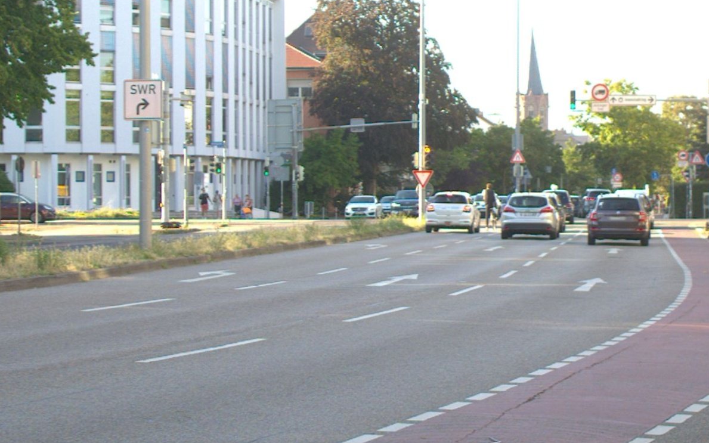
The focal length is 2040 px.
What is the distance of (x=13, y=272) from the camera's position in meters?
28.3

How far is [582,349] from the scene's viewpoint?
19.3 metres

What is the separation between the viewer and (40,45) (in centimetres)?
6703

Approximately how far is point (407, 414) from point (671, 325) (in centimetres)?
1016

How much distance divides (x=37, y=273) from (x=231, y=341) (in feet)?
33.9

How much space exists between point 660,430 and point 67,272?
18.2 meters

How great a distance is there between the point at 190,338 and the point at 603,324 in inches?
214

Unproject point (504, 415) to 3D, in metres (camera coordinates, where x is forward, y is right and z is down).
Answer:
(13.52, 0.99, 1.27)

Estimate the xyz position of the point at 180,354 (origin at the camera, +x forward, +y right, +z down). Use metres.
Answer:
(17.77, -1.51, 1.15)

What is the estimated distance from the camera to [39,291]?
2772 centimetres

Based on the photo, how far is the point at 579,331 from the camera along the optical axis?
868 inches

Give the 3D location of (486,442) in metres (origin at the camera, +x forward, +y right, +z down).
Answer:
(12.07, 0.78, 1.30)

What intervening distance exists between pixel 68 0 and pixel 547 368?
5258 centimetres

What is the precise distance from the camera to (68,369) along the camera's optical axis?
1608 centimetres

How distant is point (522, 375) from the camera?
16.5 metres

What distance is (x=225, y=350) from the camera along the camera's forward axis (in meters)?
18.5

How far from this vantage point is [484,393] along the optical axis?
588 inches
